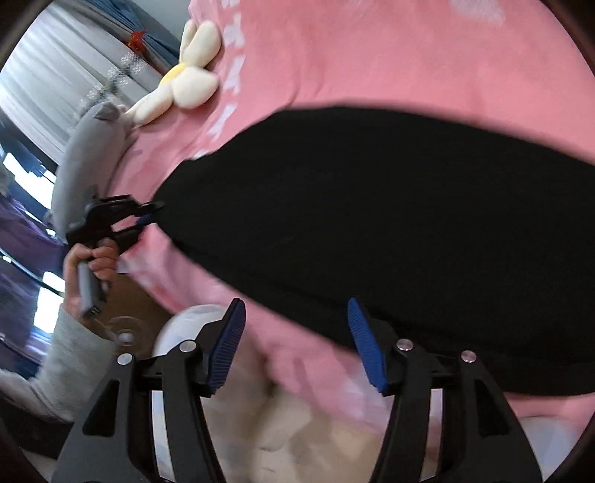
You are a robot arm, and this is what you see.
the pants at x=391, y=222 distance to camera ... 152 mm
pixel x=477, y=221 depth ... 116 mm
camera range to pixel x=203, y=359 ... 69 mm
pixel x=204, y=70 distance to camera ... 549 mm
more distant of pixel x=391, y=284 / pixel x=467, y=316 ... pixel x=391, y=284
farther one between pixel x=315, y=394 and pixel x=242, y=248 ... pixel x=242, y=248
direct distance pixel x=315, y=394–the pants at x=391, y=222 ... 143 mm
